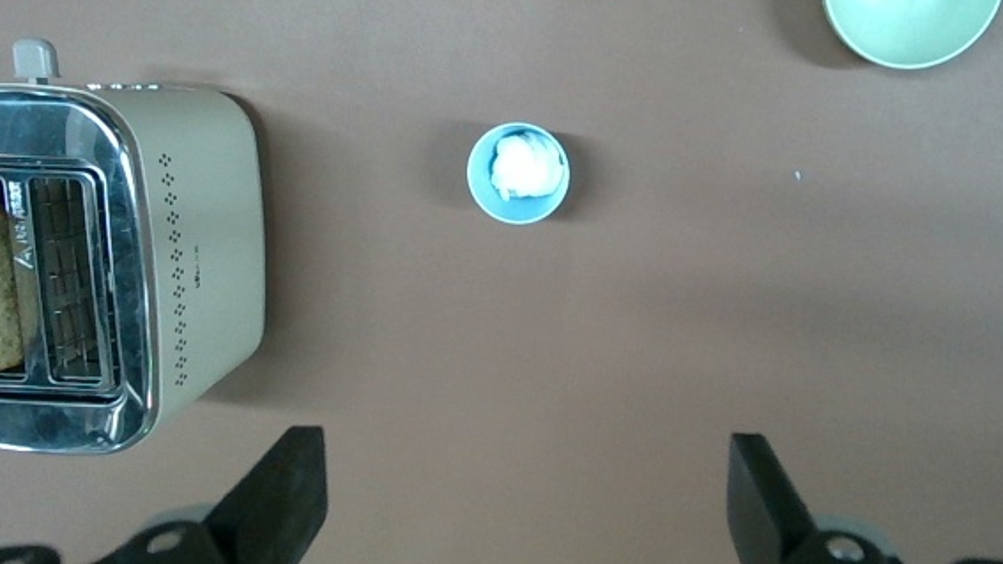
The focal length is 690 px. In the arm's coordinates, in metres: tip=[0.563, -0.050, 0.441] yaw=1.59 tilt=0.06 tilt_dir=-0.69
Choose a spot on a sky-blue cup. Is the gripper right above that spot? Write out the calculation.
Sky-blue cup: pixel (520, 211)
Going straight down, the gripper lands at: (579, 214)
Error right in the image: about -0.046 m
Error up in the image: about 0.011 m
Image right, in the arm's axes = (cos(yaw), sin(yaw)) = (cos(1.59), sin(1.59)) = (-0.019, 1.000)
Image up, in the arm's axes = (-sin(yaw), cos(yaw)) = (-1.000, -0.019)
Move = error right * image right + error up * image up = -0.046 * (-0.019, 1.000) + 0.011 * (-1.000, -0.019) = (-0.010, -0.046) m
New position = tip + move = (0.563, -0.050) + (-0.010, -0.046) = (0.553, -0.096) m
Length of the move = sqrt((-0.010)^2 + (-0.046)^2) = 0.047 m
Lined up (within 0.02 m)? 0.047 >= 0.02, so no
